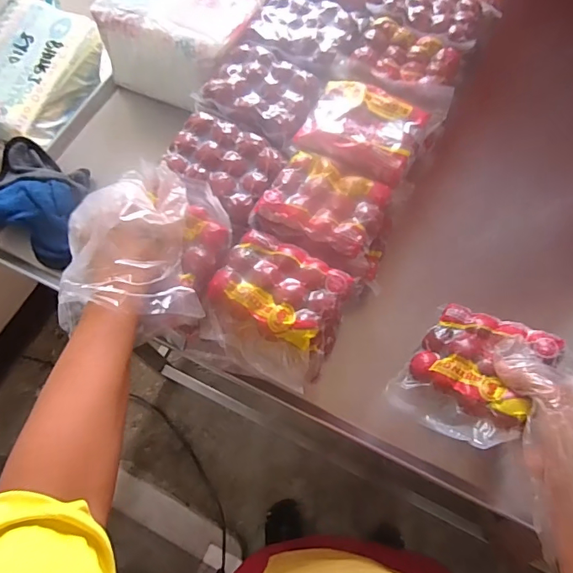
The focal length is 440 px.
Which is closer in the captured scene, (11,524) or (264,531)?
(11,524)

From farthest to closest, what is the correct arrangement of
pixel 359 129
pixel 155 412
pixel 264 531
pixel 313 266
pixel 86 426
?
1. pixel 155 412
2. pixel 264 531
3. pixel 359 129
4. pixel 313 266
5. pixel 86 426

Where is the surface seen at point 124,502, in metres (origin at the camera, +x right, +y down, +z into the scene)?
(-0.419, 0.561, 1.103)

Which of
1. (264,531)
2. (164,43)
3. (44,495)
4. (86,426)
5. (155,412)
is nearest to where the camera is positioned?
(44,495)

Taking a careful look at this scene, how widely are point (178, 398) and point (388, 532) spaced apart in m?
0.669

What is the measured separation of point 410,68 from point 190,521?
44.13 inches

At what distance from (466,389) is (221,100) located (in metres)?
0.407

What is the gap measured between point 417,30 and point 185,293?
43.3 centimetres

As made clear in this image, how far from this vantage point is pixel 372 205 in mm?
459

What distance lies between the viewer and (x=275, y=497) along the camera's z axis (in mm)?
1167

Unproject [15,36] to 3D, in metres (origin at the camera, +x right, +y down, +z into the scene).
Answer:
(-0.517, -0.476, 0.868)

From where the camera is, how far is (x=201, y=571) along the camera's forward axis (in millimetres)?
1008

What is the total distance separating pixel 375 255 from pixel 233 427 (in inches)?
35.93

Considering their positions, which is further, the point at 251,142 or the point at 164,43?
the point at 164,43

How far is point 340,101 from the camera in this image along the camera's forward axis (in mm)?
506

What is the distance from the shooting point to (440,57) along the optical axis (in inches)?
21.09

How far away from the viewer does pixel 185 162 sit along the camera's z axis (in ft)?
1.575

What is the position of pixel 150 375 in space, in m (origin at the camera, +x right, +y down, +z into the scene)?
(-0.395, 0.262, 1.265)

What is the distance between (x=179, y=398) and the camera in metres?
1.239

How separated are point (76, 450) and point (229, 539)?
0.889 meters

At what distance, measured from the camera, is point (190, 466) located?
3.848 ft

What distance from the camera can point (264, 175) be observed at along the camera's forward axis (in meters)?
0.476
